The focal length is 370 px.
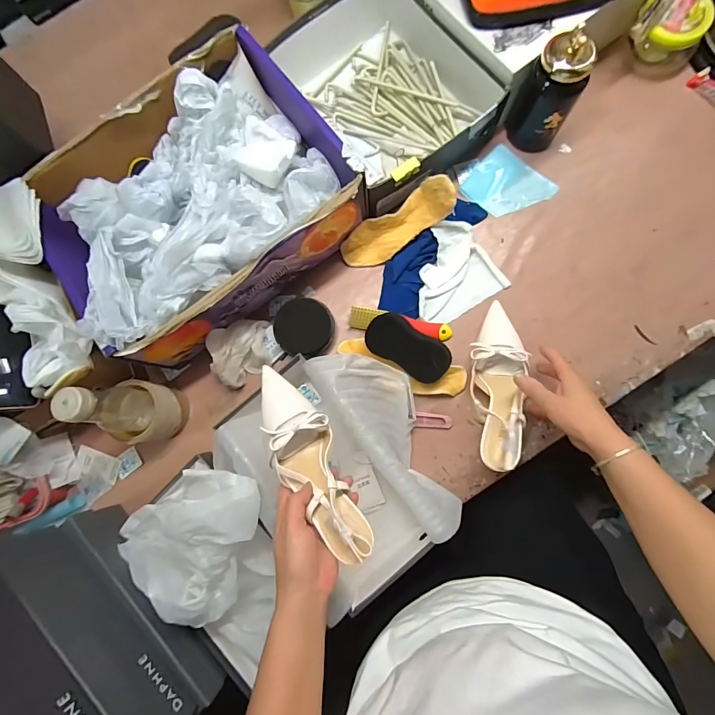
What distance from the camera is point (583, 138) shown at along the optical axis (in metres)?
0.605

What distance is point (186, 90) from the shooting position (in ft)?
1.652

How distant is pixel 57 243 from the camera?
520mm

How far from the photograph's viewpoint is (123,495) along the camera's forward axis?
0.592 m

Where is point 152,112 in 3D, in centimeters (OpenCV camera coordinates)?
(-30.3, -36.3, 55.3)

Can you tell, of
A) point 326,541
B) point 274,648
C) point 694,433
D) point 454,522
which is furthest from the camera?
point 694,433

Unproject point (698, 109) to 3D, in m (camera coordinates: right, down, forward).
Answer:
(0.539, -0.392, 0.589)

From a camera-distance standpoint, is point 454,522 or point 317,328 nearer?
point 454,522

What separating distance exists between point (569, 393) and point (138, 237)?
0.597 meters

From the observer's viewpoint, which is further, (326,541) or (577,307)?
(577,307)

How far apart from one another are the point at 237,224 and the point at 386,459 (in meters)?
0.378

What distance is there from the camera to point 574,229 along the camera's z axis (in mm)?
594

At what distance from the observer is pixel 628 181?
1.928 feet

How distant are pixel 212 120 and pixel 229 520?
1.712ft

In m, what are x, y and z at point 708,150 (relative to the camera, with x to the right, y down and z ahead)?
(0.548, -0.324, 0.583)

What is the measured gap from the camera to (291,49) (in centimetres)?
69.8

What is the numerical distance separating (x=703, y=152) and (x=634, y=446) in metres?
0.520

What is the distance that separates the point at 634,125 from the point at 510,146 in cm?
18.8

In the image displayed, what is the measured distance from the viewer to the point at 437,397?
1.878 ft

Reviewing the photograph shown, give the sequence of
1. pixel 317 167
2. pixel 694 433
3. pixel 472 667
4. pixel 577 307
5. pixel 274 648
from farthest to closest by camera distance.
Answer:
pixel 694 433 > pixel 577 307 > pixel 317 167 > pixel 274 648 > pixel 472 667

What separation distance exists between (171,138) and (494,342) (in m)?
0.572

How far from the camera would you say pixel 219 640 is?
51.4cm

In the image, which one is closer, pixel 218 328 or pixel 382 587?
pixel 382 587
